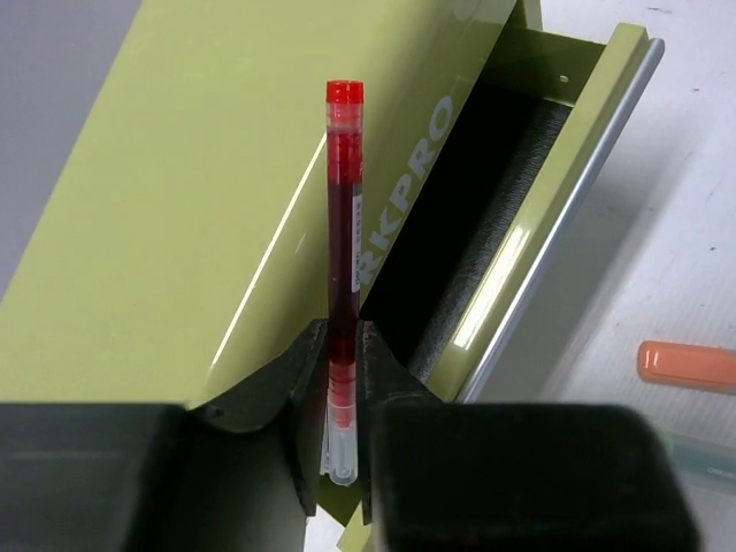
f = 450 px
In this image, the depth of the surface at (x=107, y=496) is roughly 3 cm.
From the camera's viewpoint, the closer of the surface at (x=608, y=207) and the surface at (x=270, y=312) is the surface at (x=270, y=312).
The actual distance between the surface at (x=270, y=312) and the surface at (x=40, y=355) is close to 12 cm.
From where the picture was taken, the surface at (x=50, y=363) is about 19 cm away.
